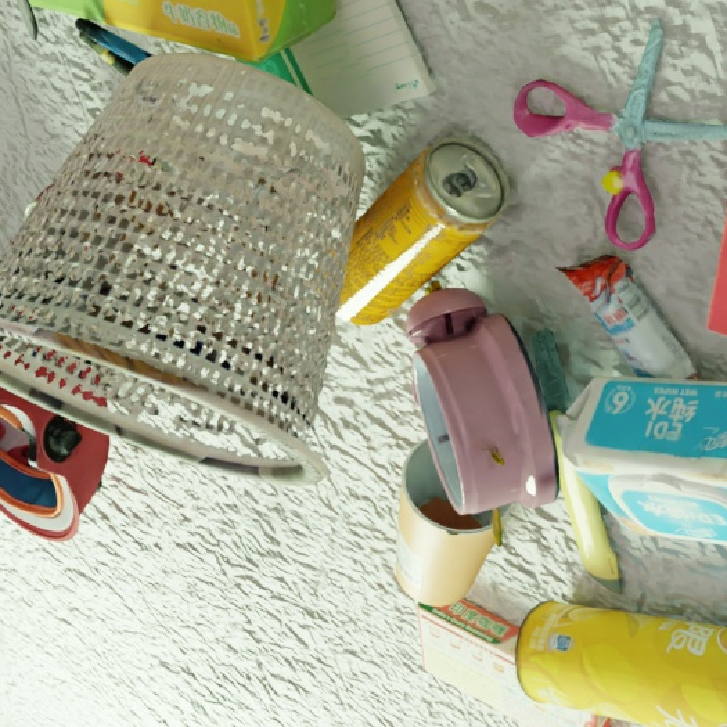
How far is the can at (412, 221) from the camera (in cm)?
76.4
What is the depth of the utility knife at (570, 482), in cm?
80.6
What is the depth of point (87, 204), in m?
0.884
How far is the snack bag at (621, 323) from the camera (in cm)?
71.3
